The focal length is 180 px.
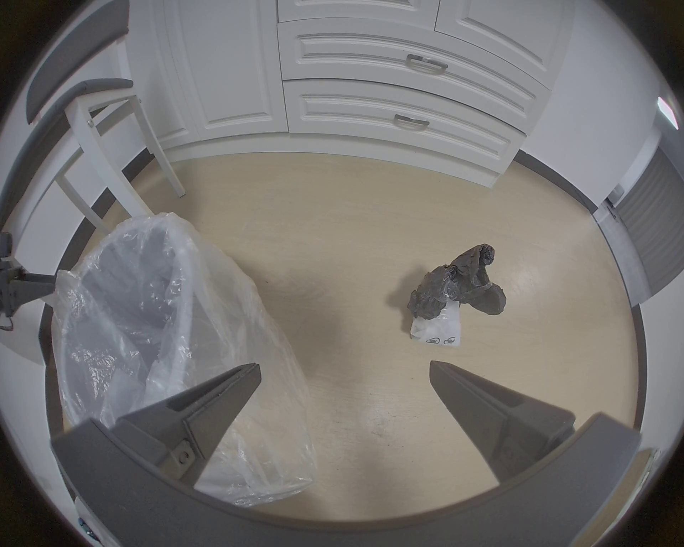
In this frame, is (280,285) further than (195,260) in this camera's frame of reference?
Yes

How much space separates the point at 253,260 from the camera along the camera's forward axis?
0.386 metres

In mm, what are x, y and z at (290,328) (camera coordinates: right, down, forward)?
(-93, 100, 324)

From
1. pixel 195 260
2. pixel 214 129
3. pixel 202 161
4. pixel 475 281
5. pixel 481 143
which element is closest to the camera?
pixel 195 260

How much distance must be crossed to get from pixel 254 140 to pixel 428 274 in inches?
29.65

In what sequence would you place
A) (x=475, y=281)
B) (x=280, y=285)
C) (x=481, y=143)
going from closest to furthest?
(x=475, y=281) < (x=280, y=285) < (x=481, y=143)

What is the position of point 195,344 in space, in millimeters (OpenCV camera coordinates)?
(-84, 41, 85)

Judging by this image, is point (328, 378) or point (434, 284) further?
point (328, 378)

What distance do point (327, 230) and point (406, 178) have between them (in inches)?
13.66

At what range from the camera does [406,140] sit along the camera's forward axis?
0.505 meters

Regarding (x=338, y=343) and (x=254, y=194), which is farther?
(x=254, y=194)

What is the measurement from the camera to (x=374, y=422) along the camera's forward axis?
0.828 feet

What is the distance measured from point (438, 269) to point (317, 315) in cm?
22.2

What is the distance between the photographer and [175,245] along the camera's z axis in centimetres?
11.0

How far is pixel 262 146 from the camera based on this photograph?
596mm

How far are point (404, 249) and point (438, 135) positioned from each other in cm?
42.1

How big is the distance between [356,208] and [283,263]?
236mm

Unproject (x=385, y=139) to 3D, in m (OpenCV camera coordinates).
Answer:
(0.147, -0.442, 0.520)

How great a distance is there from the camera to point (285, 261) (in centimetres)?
38.9

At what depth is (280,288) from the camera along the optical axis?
1.181ft

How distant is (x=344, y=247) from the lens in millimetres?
411

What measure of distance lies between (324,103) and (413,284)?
58.0cm

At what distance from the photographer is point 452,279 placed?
24.9 centimetres
